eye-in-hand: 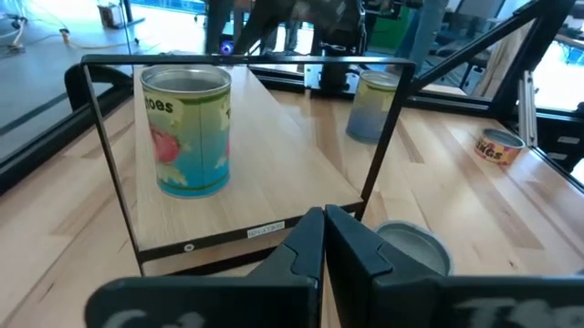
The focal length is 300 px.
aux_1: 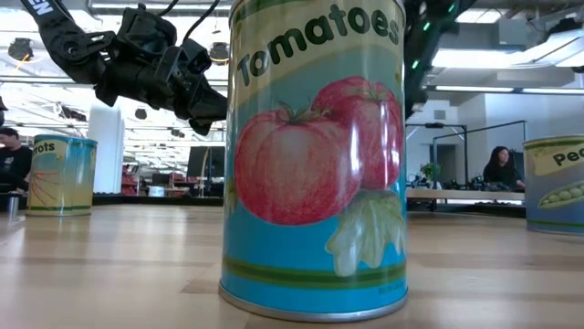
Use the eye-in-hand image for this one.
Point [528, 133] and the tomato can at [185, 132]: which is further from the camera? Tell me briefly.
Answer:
Looks like point [528, 133].
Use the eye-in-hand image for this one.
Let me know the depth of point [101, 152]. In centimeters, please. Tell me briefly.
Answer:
Approximately 36.8 cm.
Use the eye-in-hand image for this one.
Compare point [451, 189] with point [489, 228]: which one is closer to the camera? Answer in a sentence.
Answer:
It's point [489, 228].
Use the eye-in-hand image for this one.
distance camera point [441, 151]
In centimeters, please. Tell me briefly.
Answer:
Roughly 48.4 cm.
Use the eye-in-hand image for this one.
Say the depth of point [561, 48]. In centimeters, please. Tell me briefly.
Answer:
Somewhere near 314.5 cm.
